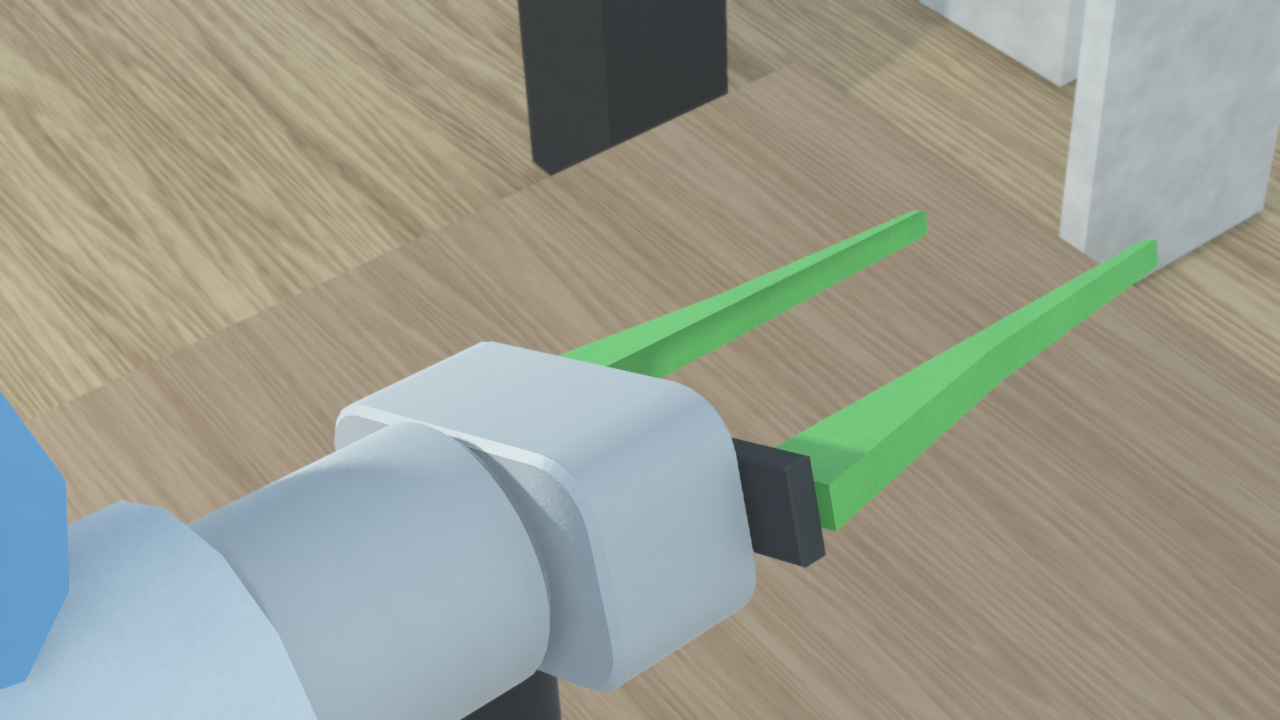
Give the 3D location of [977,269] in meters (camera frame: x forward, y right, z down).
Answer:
(0.842, 0.136, -0.036)

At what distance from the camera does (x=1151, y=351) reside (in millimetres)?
801

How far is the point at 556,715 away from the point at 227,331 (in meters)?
0.325

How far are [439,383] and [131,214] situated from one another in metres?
1.930

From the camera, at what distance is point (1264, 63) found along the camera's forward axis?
199.4 cm

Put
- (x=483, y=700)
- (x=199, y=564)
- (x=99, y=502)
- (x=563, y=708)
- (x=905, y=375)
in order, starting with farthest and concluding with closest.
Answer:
1. (x=99, y=502)
2. (x=563, y=708)
3. (x=905, y=375)
4. (x=483, y=700)
5. (x=199, y=564)

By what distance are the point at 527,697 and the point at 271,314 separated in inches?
13.43

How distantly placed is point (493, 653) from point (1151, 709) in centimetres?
39.6

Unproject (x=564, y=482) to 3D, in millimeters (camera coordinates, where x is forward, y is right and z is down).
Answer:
(326, -12, 19)

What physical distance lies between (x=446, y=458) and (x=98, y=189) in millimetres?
2013

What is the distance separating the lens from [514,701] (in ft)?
1.753

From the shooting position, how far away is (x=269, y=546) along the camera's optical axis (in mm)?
315

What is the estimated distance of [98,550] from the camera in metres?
0.301

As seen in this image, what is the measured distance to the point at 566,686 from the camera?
0.691 meters

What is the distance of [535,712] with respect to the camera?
21.45 inches

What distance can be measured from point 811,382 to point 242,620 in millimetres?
515

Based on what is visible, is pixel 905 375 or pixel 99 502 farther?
pixel 99 502

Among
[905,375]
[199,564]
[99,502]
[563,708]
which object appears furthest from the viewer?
[99,502]

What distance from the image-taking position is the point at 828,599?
714 millimetres

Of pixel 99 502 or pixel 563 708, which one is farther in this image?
pixel 99 502

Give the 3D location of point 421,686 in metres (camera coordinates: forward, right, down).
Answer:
(0.321, -0.034, 0.050)

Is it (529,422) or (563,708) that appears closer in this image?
(529,422)

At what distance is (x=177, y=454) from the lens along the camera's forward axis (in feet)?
2.564
